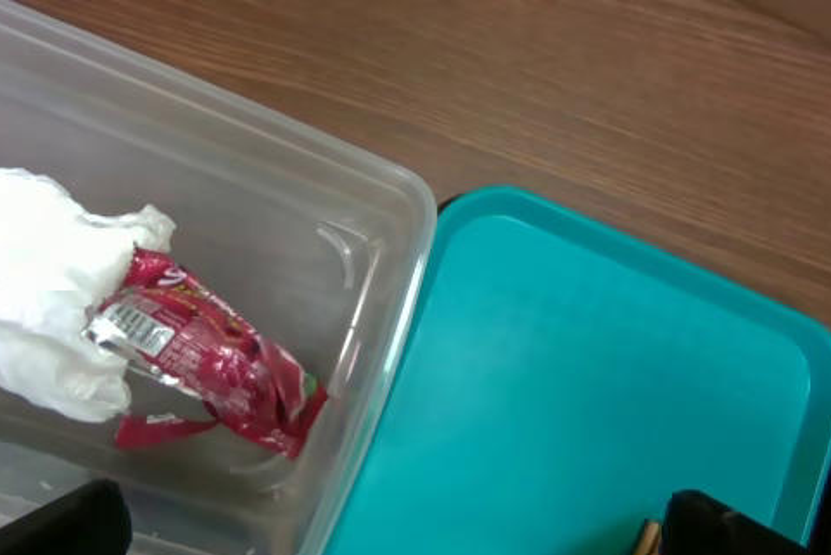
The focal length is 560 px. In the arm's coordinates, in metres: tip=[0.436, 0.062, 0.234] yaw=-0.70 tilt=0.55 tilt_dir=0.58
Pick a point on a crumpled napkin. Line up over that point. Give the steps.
Crumpled napkin: at (16, 275)
Going straight down, the gripper lands at: (324, 397)
Gap right in the picture ≈ -0.146 m
Gap up in the picture ≈ 0.060 m
Picture right, in the arm's axes = (cos(yaw), sin(yaw)) = (cos(-0.70), sin(-0.70)) = (0.765, -0.644)
Picture up, in the arm's axes = (-sin(yaw), cos(yaw)) = (0.644, 0.765)
Move = gap right × picture right + gap up × picture up = -0.146 × (0.765, -0.644) + 0.060 × (0.644, 0.765) = (-0.073, 0.140) m
Target = tip + move = (0.436, 0.062) + (-0.073, 0.140) = (0.363, 0.202) m
Distance to move = √((-0.073)² + 0.140²) = 0.158 m
Lined up already (within 0.02 m)? 0.158 ≥ 0.02, so no
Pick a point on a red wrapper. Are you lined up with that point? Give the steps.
Red wrapper: at (204, 353)
Going straight down, the gripper lands at: (324, 397)
Gap right in the picture ≈ -0.057 m
Gap up in the picture ≈ 0.025 m
Picture right, in the arm's axes = (cos(yaw), sin(yaw)) = (cos(-0.70), sin(-0.70)) = (0.765, -0.644)
Picture up, in the arm's axes = (-sin(yaw), cos(yaw)) = (0.644, 0.765)
Move = gap right × picture right + gap up × picture up = -0.057 × (0.765, -0.644) + 0.025 × (0.644, 0.765) = (-0.028, 0.056) m
Target = tip + move = (0.436, 0.062) + (-0.028, 0.056) = (0.408, 0.118) m
Distance to move = √((-0.028)² + 0.056²) = 0.063 m
Lined up (within 0.02 m)? 0.063 ≥ 0.02, so no
